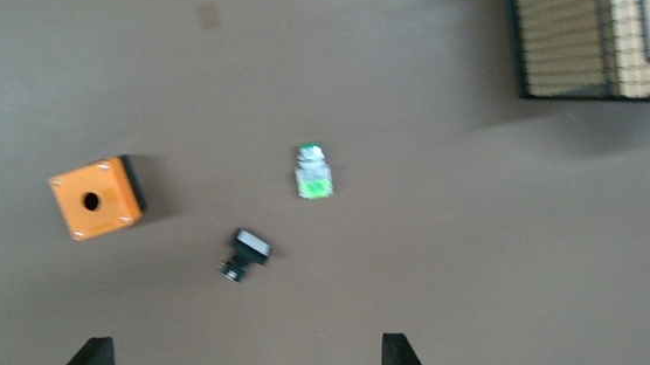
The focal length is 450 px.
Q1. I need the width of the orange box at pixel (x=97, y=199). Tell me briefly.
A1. The real width of the orange box at pixel (x=97, y=199) is roughly 3.2 inches.

